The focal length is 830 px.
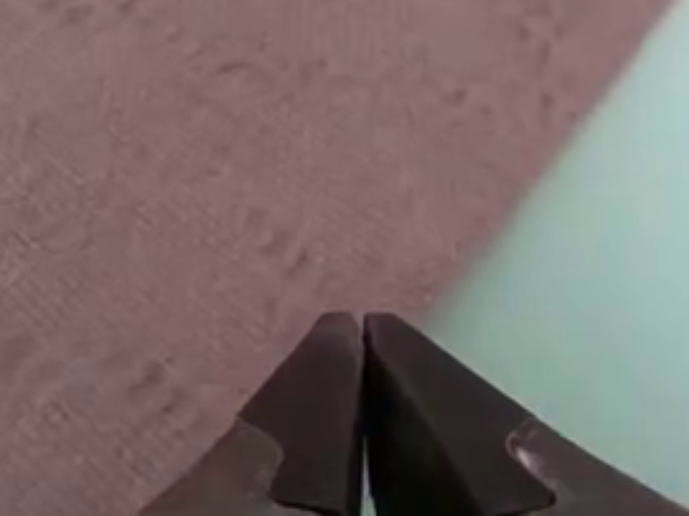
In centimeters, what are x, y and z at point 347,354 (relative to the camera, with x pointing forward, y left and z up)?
(9.2, 0.0, -1.1)

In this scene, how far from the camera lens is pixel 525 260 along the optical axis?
0.503 ft

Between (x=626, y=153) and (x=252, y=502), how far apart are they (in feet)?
0.417

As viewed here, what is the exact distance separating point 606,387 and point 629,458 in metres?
0.012

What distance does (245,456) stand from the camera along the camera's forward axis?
0.068m

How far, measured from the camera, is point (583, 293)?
15.2cm

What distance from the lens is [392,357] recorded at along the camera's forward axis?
0.300ft

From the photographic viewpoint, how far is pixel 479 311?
0.486 ft

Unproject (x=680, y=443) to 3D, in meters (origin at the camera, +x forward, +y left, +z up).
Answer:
(0.144, -0.056, -0.031)

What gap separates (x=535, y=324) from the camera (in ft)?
0.488

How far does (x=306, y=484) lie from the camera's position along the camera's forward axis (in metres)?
0.064

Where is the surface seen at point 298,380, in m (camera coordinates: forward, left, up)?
(0.084, 0.005, -0.012)

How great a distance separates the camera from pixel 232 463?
6.7 centimetres

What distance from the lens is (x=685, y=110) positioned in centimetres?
17.1
